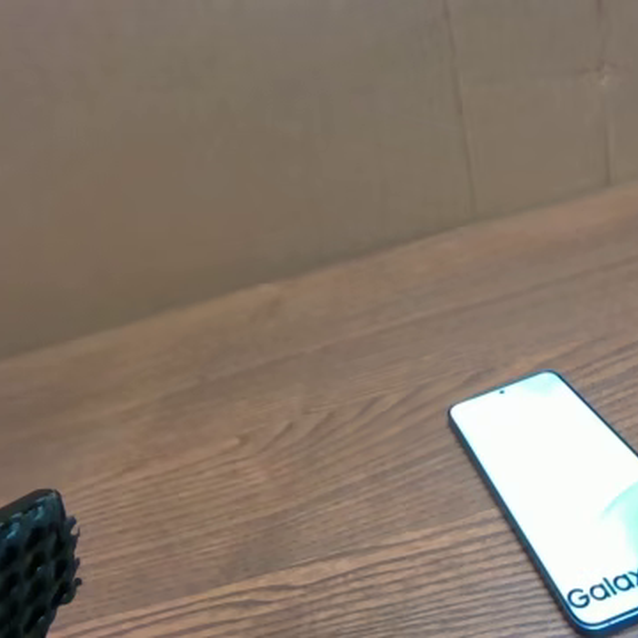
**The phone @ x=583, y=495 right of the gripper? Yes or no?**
Yes

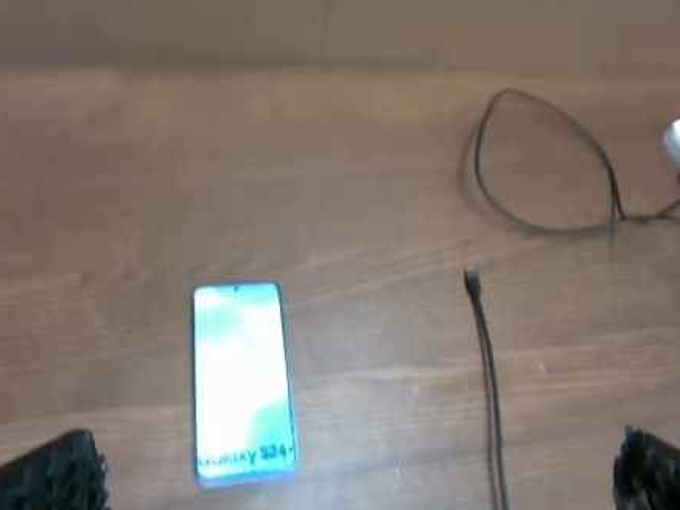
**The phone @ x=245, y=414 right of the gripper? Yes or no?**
No

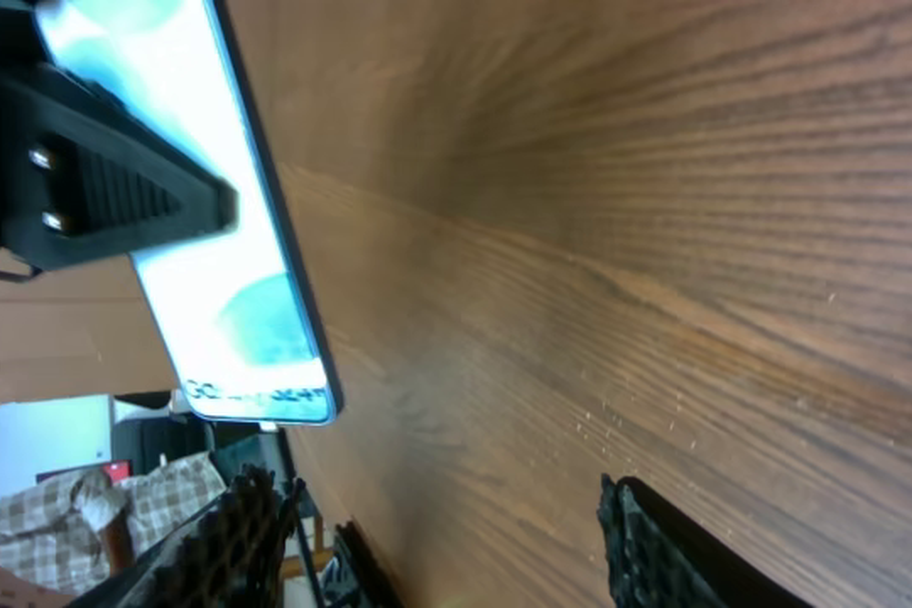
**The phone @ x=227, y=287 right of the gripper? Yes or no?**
No

